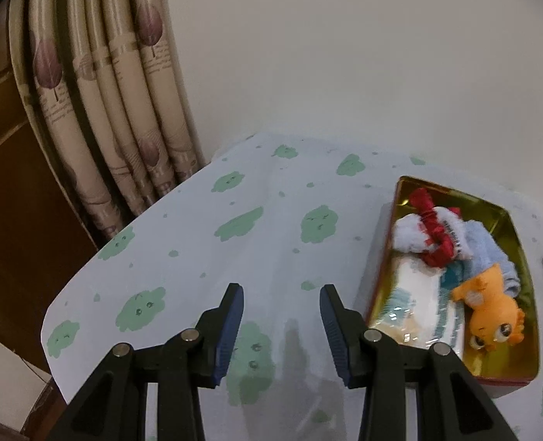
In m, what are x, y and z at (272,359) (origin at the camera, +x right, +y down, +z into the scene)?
(0.000, 0.107, 0.163)

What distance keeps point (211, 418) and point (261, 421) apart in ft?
0.118

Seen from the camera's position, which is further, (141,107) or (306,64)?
(141,107)

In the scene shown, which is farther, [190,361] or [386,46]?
[386,46]

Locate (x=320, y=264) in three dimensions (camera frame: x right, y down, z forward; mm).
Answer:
(51, 46, 242)

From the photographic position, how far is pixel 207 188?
0.375m

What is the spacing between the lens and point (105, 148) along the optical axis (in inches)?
18.49

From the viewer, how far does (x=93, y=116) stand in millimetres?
417

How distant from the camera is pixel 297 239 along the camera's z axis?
0.890ft

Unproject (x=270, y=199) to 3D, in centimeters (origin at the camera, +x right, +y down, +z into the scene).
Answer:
(-0.1, -2.8, 33.2)

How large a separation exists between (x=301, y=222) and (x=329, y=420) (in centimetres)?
22.1

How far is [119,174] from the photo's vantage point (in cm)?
52.7

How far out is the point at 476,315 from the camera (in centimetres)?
13.4

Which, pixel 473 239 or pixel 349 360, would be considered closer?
pixel 349 360

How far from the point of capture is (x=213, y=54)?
471mm

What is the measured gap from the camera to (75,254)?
0.450 meters

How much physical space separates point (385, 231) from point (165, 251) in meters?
0.269

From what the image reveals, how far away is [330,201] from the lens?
320mm

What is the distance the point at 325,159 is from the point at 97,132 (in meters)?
0.534

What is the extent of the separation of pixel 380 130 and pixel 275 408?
0.459 metres

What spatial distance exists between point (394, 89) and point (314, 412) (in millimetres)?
467

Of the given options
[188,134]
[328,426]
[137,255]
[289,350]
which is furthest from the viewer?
[188,134]

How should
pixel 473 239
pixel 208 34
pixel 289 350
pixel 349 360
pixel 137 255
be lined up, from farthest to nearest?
pixel 208 34 > pixel 137 255 > pixel 473 239 > pixel 289 350 > pixel 349 360
